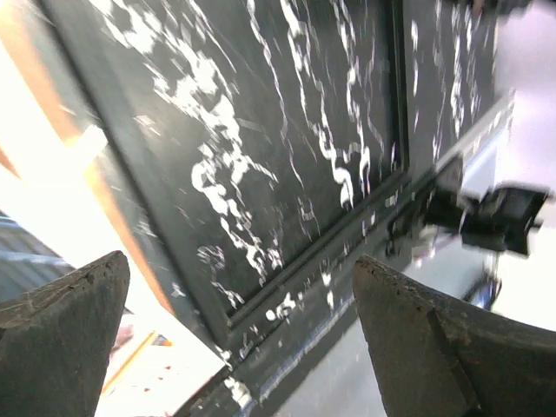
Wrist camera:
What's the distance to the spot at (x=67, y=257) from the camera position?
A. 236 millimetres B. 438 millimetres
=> A
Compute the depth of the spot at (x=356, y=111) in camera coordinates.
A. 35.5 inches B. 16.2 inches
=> B
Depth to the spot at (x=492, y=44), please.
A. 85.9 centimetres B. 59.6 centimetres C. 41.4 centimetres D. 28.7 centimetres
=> B
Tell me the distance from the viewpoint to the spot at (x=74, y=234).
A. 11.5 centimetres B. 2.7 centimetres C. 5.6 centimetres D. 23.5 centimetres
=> D
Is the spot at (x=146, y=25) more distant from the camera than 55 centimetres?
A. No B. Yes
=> A
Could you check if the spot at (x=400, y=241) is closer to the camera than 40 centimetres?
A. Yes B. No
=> B
